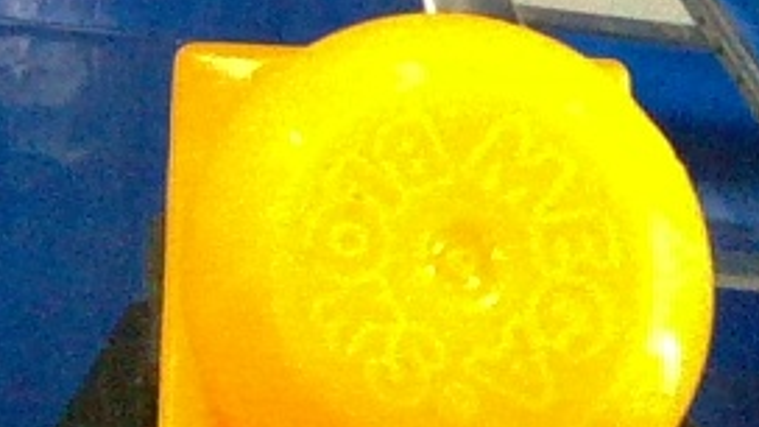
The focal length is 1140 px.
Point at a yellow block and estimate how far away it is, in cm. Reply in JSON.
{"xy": [456, 288], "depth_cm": 6.4}
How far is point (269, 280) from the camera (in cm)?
6.5
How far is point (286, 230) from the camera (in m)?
0.07
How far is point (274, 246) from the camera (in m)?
0.07
